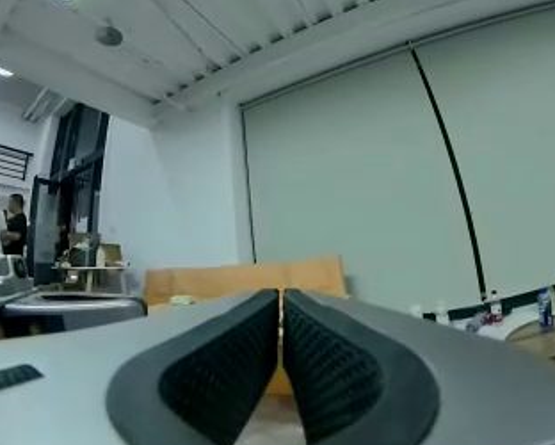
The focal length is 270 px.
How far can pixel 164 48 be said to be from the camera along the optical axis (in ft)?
6.549

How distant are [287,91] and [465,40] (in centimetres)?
167.3

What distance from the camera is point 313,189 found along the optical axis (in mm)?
2206

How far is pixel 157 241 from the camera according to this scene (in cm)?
279.4

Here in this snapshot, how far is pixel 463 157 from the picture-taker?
165.4 cm

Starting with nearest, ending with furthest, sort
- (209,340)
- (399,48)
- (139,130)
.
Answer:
(209,340) → (399,48) → (139,130)

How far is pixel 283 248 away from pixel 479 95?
198.4 centimetres

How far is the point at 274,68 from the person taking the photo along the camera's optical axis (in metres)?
2.149

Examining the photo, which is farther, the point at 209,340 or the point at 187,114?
the point at 187,114

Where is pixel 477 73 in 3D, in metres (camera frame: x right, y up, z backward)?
(1.565, 1.059, -1.559)

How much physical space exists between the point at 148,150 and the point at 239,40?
5.770 feet

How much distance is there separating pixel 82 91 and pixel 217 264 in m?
2.159

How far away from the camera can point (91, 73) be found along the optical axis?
6.961ft

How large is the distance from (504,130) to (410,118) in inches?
28.07

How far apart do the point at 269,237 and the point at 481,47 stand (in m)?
2.408

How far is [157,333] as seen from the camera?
77mm

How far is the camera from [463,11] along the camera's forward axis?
1.447 metres

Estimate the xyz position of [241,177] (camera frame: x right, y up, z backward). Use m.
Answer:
(-0.339, 0.412, -2.455)

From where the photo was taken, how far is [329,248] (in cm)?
212.6

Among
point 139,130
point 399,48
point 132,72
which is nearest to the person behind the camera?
point 399,48

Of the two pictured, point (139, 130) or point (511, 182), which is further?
point (139, 130)

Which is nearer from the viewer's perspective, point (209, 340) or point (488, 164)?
point (209, 340)

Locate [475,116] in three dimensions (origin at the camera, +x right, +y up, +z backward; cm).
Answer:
(146.9, 70.3, -159.2)
